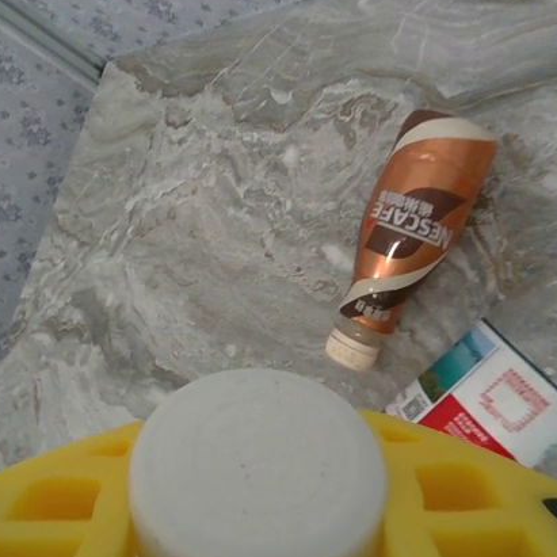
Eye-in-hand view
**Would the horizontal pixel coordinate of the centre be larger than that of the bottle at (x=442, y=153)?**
no

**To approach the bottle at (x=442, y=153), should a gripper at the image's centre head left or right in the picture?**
right

